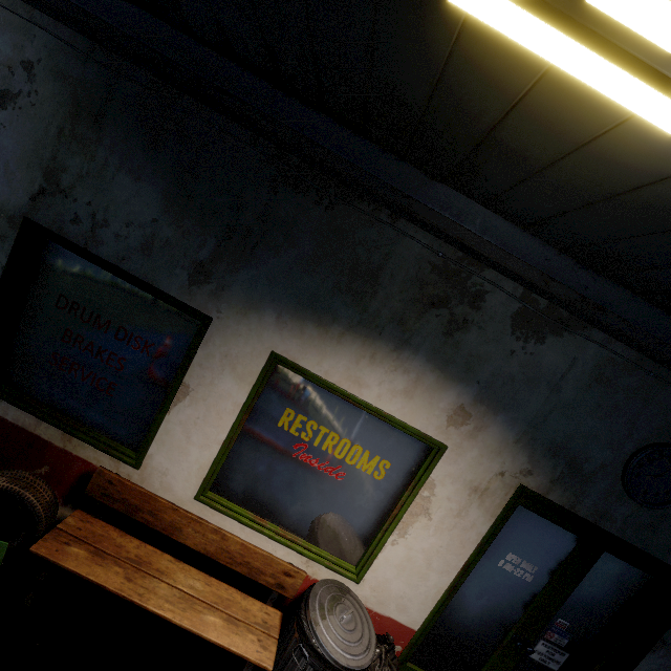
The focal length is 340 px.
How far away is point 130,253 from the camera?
9.16 feet

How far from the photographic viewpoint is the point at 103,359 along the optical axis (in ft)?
9.82

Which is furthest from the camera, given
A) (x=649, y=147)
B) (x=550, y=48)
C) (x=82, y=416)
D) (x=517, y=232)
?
(x=82, y=416)

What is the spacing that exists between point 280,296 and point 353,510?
207 cm

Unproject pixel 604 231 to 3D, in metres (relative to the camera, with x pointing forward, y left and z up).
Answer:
(1.91, -1.53, 0.60)

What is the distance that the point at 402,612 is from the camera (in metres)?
3.20

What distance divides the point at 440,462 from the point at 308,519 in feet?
4.40

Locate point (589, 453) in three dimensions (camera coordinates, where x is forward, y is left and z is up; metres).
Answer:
(2.90, -2.19, -1.02)

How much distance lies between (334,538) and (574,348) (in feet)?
8.88

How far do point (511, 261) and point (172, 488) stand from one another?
3.46m

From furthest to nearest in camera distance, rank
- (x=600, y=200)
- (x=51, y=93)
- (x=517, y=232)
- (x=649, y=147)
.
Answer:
(x=51, y=93) → (x=517, y=232) → (x=600, y=200) → (x=649, y=147)

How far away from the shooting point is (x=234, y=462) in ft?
10.2

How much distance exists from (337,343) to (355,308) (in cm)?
33

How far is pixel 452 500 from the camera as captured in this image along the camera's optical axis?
118 inches

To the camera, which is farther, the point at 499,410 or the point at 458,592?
the point at 458,592

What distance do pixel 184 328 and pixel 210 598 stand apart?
2.30m

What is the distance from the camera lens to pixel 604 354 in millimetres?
2768

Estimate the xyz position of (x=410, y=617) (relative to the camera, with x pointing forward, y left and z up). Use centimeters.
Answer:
(320, -72, -269)

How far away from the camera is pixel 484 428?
290 cm

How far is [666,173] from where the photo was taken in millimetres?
1303

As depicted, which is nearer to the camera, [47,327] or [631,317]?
[631,317]

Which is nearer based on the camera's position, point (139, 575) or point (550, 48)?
point (550, 48)

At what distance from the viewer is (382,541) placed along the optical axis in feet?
10.1
